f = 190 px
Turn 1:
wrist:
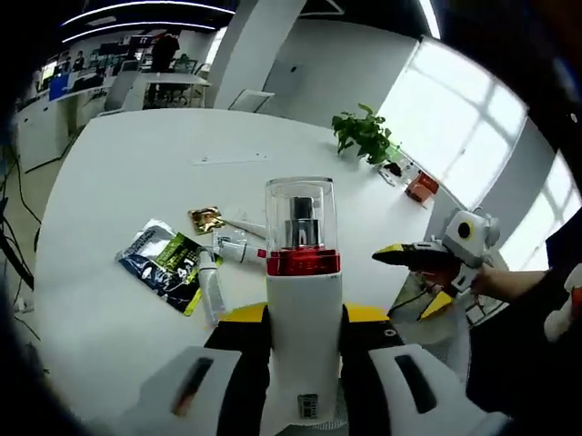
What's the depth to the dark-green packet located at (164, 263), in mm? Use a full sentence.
The distance from the camera to the dark-green packet located at (164, 263) is 245 mm.

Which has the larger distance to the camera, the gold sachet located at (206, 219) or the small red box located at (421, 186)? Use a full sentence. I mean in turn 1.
Checking the gold sachet located at (206, 219) against the small red box located at (421, 186), the farther from the camera turns out to be the small red box.

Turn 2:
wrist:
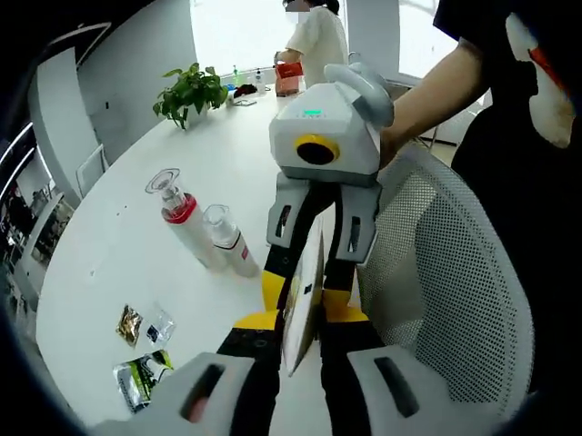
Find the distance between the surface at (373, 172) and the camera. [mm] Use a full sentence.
Along the camera's viewing axis, the surface at (373, 172) is 125 mm out.

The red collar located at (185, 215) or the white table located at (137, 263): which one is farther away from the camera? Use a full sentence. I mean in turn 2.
Seen from the camera, of the red collar located at (185, 215) and the white table located at (137, 263) the further one is the white table.

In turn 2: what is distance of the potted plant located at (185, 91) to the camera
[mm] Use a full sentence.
From the lens, the potted plant located at (185, 91) is about 619 mm away.

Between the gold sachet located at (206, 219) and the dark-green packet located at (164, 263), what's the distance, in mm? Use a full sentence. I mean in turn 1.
The estimated distance from the dark-green packet located at (164, 263) to the gold sachet located at (206, 219) is 130 mm.

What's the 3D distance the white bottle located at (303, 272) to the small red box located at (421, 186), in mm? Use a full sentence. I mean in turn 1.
As the crow flies, the white bottle located at (303, 272) to the small red box located at (421, 186) is 1352 mm.

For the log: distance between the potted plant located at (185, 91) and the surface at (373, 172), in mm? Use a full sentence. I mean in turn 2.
As the crow flies, the potted plant located at (185, 91) to the surface at (373, 172) is 908 mm.

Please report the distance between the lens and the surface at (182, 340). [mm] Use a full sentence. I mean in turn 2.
The camera sees the surface at (182, 340) at a depth of 197 mm.

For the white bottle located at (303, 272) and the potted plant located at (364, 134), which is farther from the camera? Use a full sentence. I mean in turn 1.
Of the white bottle located at (303, 272) and the potted plant located at (364, 134), the more distant from the viewpoint is the potted plant.

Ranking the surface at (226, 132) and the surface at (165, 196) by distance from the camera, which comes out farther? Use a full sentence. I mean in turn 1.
Between the surface at (226, 132) and the surface at (165, 196), the more distant from the lens is the surface at (226, 132).

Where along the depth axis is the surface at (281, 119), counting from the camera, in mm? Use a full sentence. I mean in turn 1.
From where the picture was taken, the surface at (281, 119) is about 1212 mm away.

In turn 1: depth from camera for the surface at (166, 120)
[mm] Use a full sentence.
From where the picture was taken, the surface at (166, 120) is about 603 mm away.

